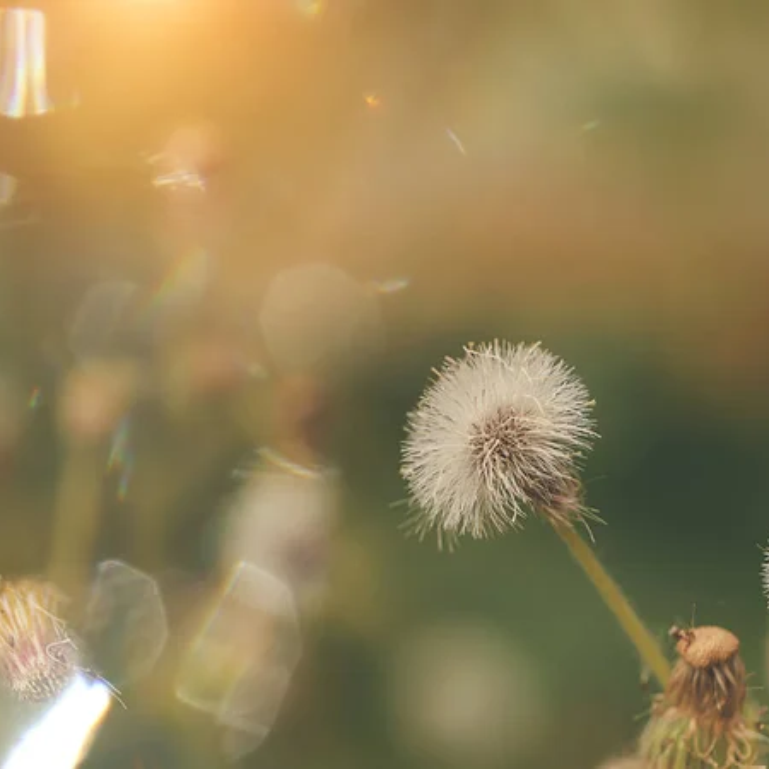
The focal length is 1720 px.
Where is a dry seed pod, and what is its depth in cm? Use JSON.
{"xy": [23, 639], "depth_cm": 27.2}
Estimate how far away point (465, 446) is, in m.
0.258
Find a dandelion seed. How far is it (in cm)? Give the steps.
Pixel: (498, 441)
Endpoints: (419, 532), (564, 364)
Size in the image = √((564 − 419)² + (532 − 364)²) = 222 px
Physical size ≈ 3.3 cm
Depth = focal length × physical size ÷ size in the image = 1720 × 3.3 ÷ 222 = 25.6 cm
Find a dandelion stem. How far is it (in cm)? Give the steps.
Pixel: (616, 602)
Endpoints: (563, 522), (667, 680)
Size in the image = √((667 − 563)² + (680 − 522)²) = 189 px
Physical size ≈ 2.7 cm
Depth = focal length × physical size ÷ size in the image = 1720 × 2.7 ÷ 189 = 24.6 cm
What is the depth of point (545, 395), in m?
0.258
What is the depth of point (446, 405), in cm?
26.4
